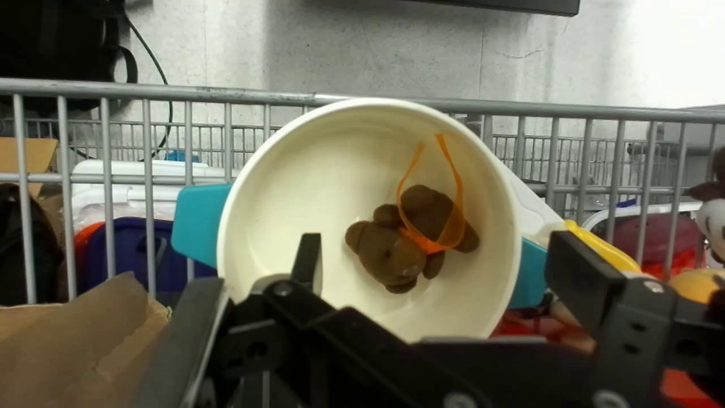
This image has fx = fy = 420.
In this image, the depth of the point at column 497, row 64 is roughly 95 centimetres.
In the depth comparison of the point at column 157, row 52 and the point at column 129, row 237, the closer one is the point at column 129, row 237.
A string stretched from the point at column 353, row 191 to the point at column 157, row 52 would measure 85 centimetres.
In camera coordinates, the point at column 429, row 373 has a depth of 8 centimetres.
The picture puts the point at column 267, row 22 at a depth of 88 centimetres.
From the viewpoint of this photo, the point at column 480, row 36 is 93 centimetres away.
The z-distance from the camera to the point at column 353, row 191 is 20 centimetres.
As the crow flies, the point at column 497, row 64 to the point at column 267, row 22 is 52 centimetres.
